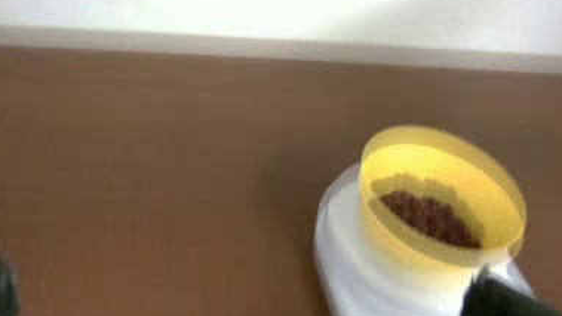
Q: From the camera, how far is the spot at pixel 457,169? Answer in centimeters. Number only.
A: 39.7
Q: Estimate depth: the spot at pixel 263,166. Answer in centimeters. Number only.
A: 46.8
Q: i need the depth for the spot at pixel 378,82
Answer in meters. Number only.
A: 0.620
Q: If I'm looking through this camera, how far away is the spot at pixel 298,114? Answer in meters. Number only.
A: 0.538
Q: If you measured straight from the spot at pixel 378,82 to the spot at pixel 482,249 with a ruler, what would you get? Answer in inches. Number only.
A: 12.0
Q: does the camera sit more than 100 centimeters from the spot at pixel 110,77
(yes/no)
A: no
